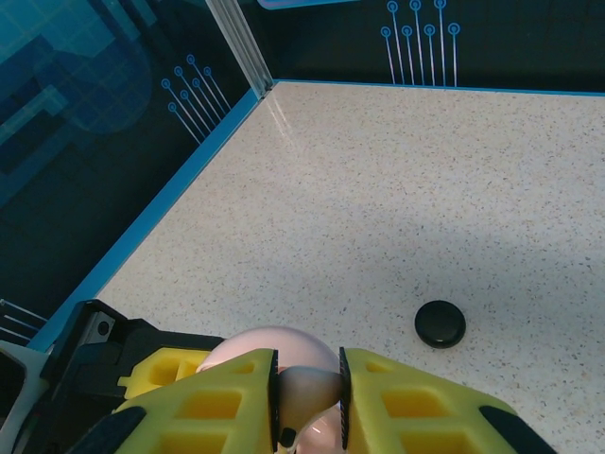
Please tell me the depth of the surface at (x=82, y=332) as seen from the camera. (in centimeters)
15.3
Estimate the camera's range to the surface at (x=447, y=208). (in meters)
0.466
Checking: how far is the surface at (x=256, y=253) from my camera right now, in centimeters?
53.5
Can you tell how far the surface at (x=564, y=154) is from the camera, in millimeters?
453
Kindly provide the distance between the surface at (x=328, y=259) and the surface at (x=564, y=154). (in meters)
0.321
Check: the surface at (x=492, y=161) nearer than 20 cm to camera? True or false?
false
